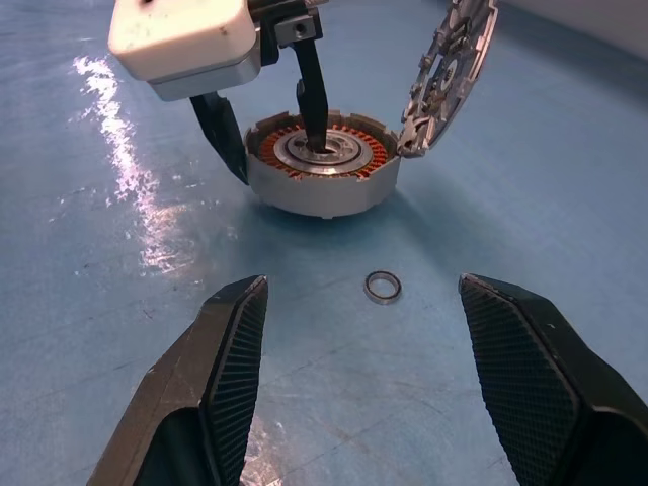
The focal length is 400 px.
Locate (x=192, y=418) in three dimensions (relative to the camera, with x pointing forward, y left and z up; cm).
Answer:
(6.1, 2.0, -2.7)

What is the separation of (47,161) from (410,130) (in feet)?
0.805

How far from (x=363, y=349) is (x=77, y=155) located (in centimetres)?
24.1

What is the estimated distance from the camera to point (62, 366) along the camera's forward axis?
17.4 cm

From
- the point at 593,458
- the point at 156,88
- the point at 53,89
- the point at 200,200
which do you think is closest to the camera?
the point at 593,458

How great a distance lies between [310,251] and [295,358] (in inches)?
2.68

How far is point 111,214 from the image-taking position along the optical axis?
24.2 centimetres

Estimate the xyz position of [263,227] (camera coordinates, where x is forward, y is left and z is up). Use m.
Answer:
(0.242, 0.034, 0.010)

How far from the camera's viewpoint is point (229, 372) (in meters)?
0.071

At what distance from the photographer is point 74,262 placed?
0.215m

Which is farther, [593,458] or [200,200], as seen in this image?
[200,200]

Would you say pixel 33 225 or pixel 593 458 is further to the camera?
pixel 33 225

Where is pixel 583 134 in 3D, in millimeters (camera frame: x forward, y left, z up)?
(354, -234, 98)

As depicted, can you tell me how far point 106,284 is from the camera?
20.7 cm

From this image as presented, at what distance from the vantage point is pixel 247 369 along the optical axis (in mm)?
82

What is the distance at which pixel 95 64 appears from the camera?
1.267ft

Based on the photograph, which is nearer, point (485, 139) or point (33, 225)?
point (33, 225)

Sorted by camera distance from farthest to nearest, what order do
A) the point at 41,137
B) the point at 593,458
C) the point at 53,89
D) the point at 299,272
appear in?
1. the point at 53,89
2. the point at 41,137
3. the point at 299,272
4. the point at 593,458

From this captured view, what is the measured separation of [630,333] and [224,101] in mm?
245

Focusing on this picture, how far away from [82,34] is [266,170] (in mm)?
361

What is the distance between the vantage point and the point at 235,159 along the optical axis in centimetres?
23.0

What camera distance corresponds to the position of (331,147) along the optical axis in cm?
25.8

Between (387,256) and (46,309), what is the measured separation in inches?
7.04
